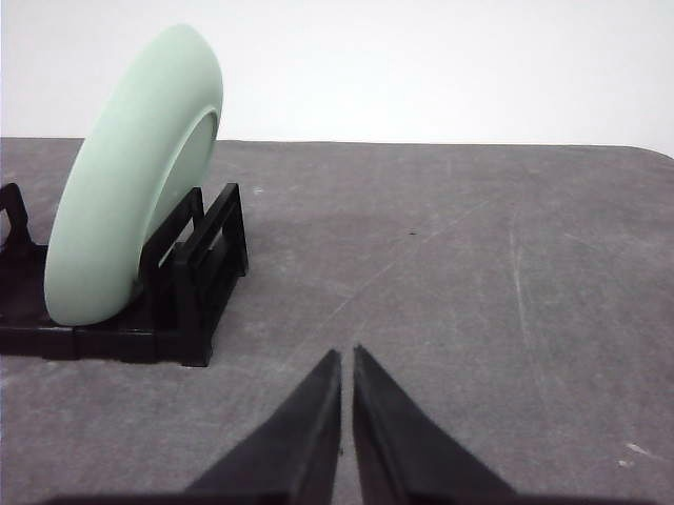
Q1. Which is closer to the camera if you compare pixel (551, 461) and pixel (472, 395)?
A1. pixel (551, 461)

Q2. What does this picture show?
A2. A pale green dish stands on its edge in a black rack on a scuffed dark grey surface, with the dark tips of a gripper at the bottom of the view.

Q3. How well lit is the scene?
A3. It is evenly and clearly lit, with a very bright white background.

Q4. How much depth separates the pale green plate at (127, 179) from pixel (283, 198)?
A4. 30.5 centimeters

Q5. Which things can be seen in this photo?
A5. A pale green dish, a black rack, a grey surface, a plain white background and two dark gripper fingers.

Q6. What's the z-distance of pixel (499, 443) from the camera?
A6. 25.5 centimeters

